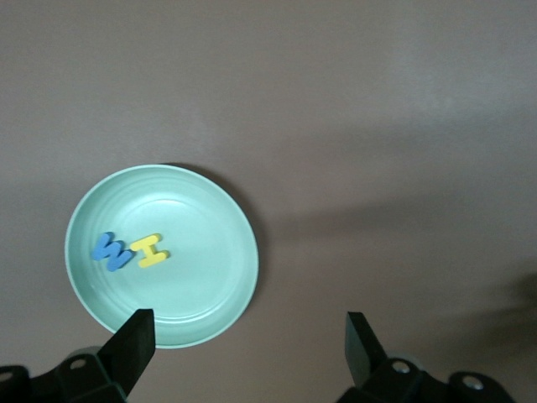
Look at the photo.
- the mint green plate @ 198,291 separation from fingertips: 21.2 centimetres.
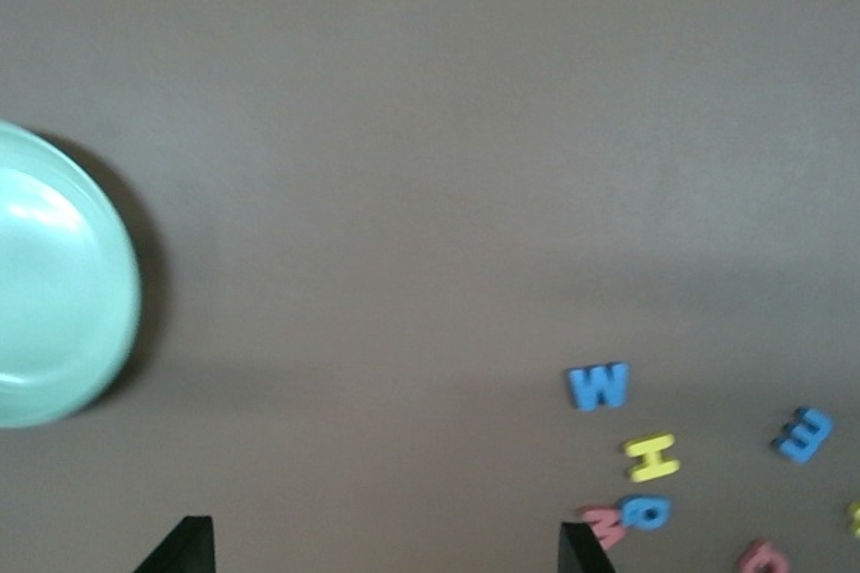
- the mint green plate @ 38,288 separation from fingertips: 35.2 centimetres.
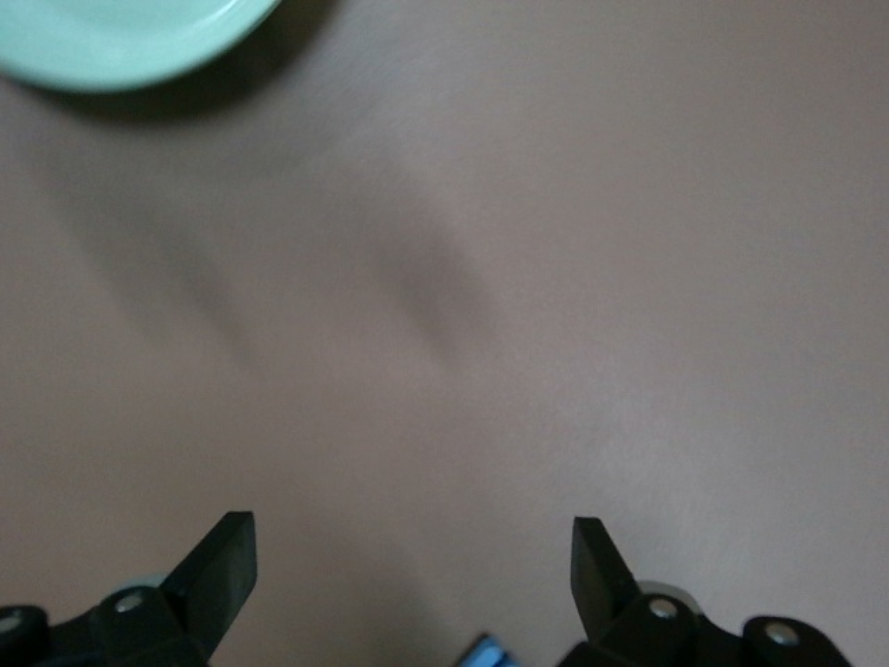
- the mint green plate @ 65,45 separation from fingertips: 24.2 centimetres.
